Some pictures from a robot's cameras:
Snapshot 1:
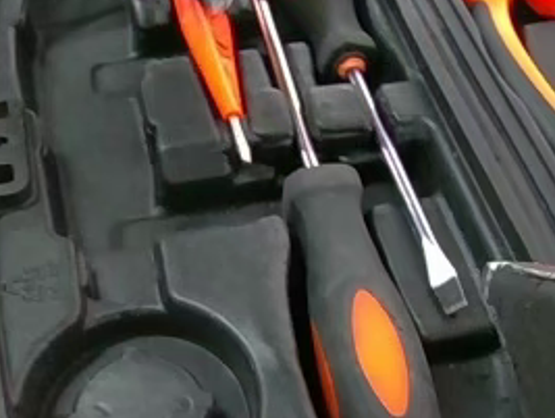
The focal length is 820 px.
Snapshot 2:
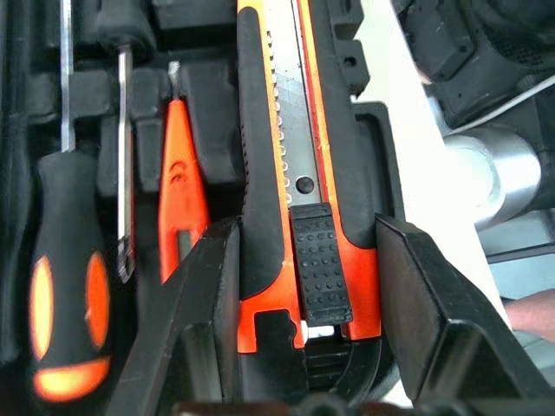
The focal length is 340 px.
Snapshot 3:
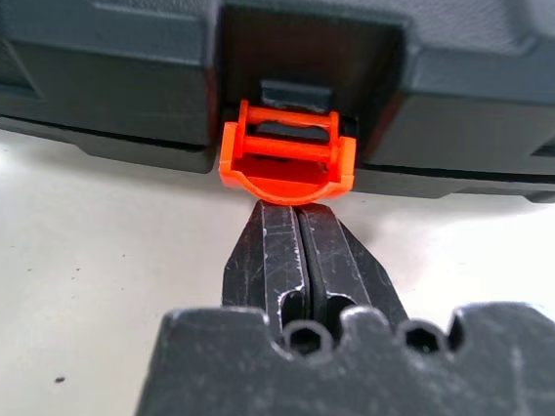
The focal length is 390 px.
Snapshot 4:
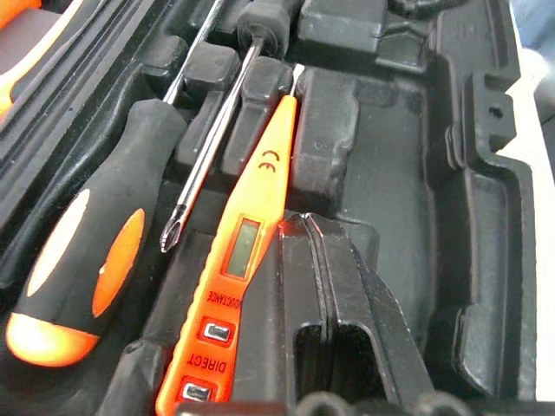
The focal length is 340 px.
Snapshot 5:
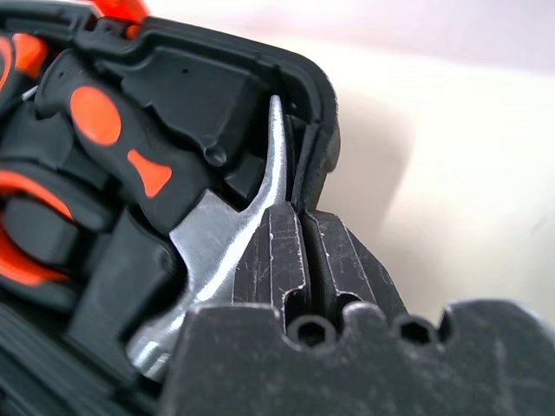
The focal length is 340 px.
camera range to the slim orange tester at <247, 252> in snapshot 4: 9.1 centimeters
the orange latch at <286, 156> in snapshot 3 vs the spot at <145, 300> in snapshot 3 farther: The spot at <145, 300> in snapshot 3
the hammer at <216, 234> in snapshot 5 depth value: 11.1 centimeters
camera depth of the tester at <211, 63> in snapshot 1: 26.0 centimeters
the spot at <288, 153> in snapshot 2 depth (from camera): 11.7 centimeters
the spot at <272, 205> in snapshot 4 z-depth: 9.9 centimeters
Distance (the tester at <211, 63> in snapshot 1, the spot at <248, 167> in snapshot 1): 3.7 centimeters
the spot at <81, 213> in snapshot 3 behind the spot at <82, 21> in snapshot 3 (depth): 5.8 centimeters
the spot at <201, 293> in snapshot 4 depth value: 8.6 centimeters
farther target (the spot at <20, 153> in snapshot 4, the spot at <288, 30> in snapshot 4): The spot at <288, 30> in snapshot 4
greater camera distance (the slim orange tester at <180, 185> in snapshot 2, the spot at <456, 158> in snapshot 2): The spot at <456, 158> in snapshot 2
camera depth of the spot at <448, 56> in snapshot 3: 6.1 centimeters
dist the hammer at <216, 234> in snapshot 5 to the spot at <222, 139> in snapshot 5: 3.3 centimeters
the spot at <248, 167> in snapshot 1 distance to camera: 24.8 centimeters
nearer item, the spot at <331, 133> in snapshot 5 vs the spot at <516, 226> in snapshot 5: The spot at <331, 133> in snapshot 5
